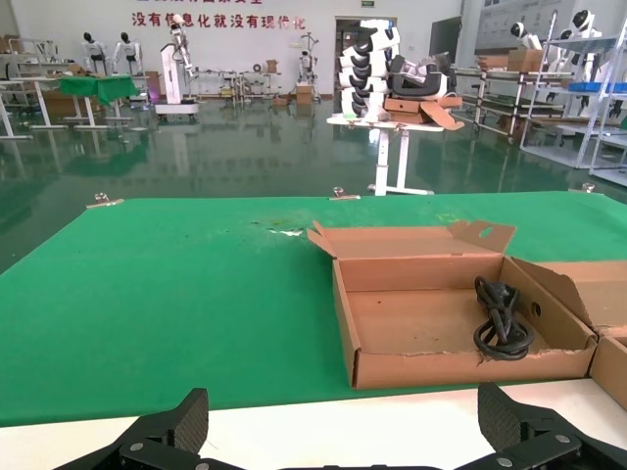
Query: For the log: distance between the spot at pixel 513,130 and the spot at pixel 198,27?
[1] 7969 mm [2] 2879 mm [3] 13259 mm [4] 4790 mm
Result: [4] 4790 mm
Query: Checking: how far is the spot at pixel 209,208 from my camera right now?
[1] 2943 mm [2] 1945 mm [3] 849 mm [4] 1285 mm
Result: [3] 849 mm
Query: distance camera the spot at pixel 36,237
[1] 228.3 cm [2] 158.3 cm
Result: [1] 228.3 cm
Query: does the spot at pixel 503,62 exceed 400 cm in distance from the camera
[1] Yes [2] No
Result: [1] Yes
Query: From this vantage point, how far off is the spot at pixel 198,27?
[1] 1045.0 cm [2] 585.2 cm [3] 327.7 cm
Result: [2] 585.2 cm
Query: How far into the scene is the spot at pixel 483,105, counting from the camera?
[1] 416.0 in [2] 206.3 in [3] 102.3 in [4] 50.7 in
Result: [2] 206.3 in
